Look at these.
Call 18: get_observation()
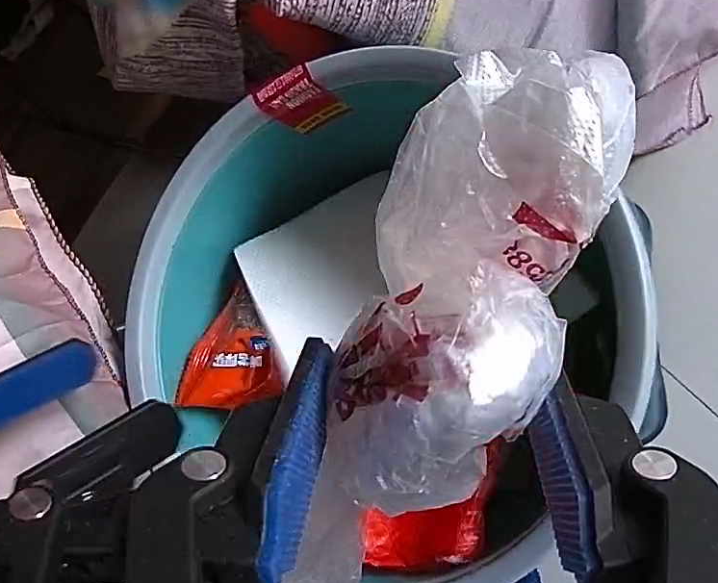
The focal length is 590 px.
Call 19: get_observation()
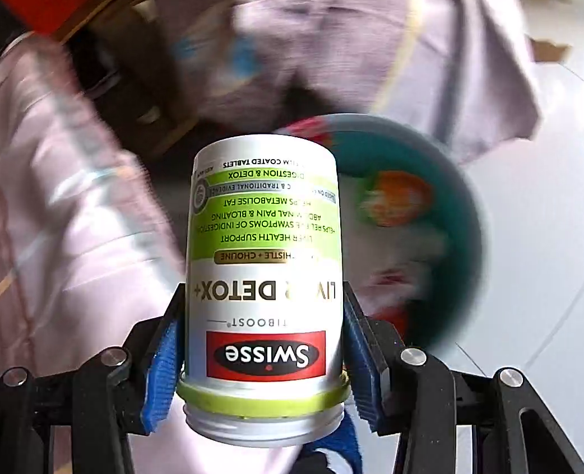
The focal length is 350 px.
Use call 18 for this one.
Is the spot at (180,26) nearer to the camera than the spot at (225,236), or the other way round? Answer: spot at (180,26)
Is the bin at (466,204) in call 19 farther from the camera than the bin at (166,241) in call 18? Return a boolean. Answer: false
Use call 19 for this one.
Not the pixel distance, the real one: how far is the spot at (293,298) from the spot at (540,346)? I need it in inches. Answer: 27.2
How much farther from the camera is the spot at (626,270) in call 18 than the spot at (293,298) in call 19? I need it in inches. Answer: 3.6
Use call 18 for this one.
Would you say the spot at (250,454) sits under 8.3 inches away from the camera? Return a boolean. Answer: true
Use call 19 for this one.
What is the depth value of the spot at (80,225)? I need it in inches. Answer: 9.0
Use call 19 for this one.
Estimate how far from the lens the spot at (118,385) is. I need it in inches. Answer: 2.6
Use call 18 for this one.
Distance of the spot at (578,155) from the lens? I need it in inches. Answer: 3.6
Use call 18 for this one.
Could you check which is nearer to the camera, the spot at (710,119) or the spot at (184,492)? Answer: spot at (184,492)
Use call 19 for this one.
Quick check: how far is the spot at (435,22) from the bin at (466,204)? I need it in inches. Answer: 8.2
